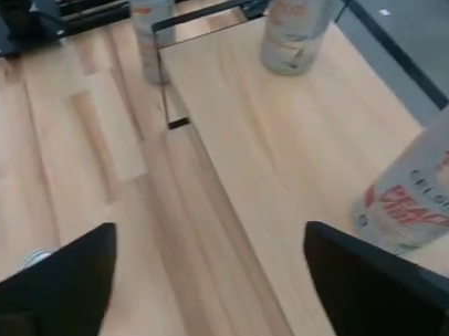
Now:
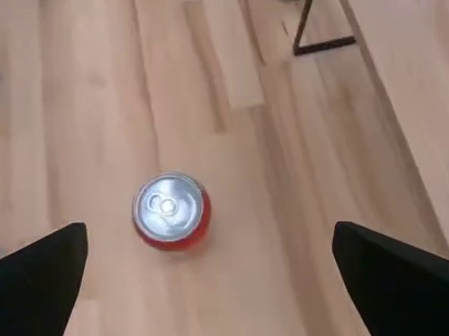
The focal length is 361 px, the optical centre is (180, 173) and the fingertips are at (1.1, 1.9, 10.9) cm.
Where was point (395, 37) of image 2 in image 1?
[214, 113]
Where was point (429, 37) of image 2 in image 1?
[237, 110]
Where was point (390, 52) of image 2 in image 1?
[211, 126]
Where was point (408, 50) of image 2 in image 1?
[224, 122]
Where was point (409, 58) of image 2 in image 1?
[225, 128]
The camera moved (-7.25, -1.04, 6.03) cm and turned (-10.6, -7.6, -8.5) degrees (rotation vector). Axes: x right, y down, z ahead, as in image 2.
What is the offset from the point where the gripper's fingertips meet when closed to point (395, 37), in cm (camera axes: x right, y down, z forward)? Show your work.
Same point in image 1: (214, 113)
Lens distortion: small
Corrected for the turn = (214, 113) rotated by (10.6, 7.6, 8.5) degrees = (281, 49)
Parallax in x = 281 - 395 = -114 px
Pixels from centre = 281 - 180 = 101 px
Depth = (focal length * move right - pixels from centre * move ahead) / parallax = (361 * (-7.25) - 101 * 6.03) / (-114) = (-2617.25 - 609.03) / (-114) = -3226.28 / (-114) = 28.3 cm
Right of the camera ≈ 17.1 cm
Down from the camera ≈ -10.8 cm
Offset = (right, down, depth) - fingertips = (17.1, -10.8, 28.3) - (1.1, 1.9, 10.9) = (16.0, -12.7, 17.4) cm
Is that point where the fingertips would close? no
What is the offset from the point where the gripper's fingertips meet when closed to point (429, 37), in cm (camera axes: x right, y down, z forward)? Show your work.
Same point in image 1: (237, 110)
Lens distortion: small
Corrected for the turn = (237, 110) rotated by (10.6, 7.6, 8.5) degrees = (306, 49)
Parallax in x = 306 - 429 = -123 px
Pixels from centre = 306 - 180 = 126 px
Depth = (focal length * move right - pixels from centre * move ahead) / parallax = (361 * (-7.25) - 126 * 6.03) / (-123) = (-2617.25 - 759.78) / (-123) = -3377.03 / (-123) = 27.5 cm
Right of the camera ≈ 19.3 cm
Down from the camera ≈ -10.6 cm
Offset = (right, down, depth) - fingertips = (19.3, -10.6, 27.5) - (1.1, 1.9, 10.9) = (18.2, -12.5, 16.6) cm
Is that point where the fingertips would close? no
